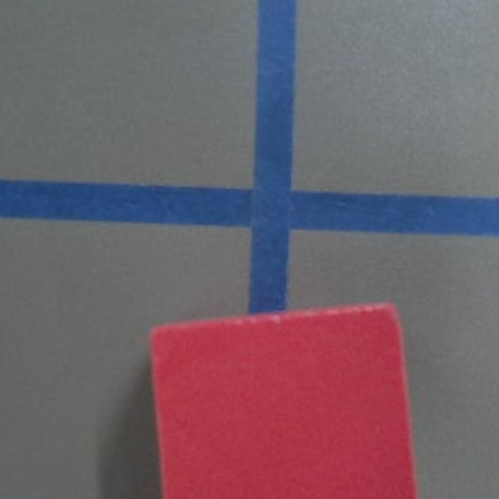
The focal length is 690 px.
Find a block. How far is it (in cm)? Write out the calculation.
Location: (282, 406)
Endpoints: (160, 455), (410, 433)
Span in pixels = √((410 - 160)² + (455 - 433)²) = 251 px
True span ≈ 4.9 cm
Depth = focal length · true span / span in pixels = 690 · 4.9 / 251 = 13.5 cm
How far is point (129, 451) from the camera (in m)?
0.184
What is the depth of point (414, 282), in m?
0.181
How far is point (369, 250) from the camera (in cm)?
18.2
